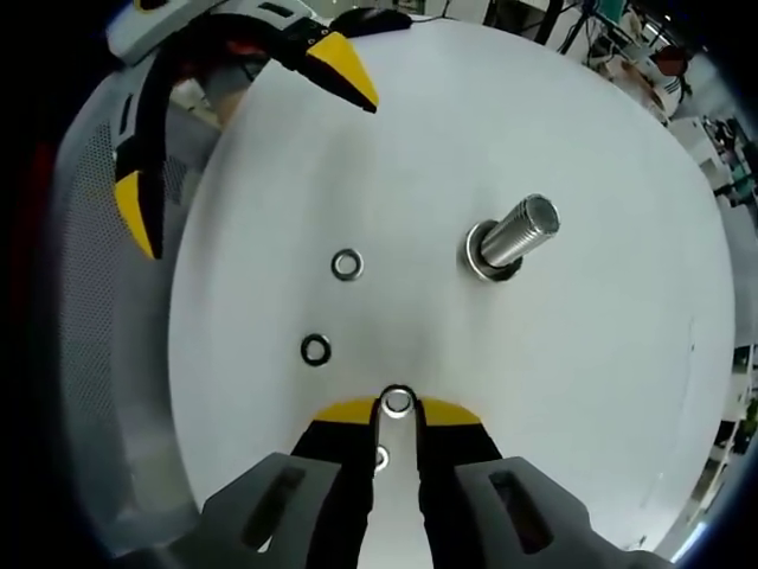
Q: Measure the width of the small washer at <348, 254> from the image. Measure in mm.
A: about 20 millimeters
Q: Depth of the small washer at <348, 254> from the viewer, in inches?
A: about 6 inches
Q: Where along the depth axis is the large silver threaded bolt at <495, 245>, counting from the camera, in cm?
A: about 11 centimeters
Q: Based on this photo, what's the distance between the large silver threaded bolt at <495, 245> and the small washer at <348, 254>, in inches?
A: about 3 inches
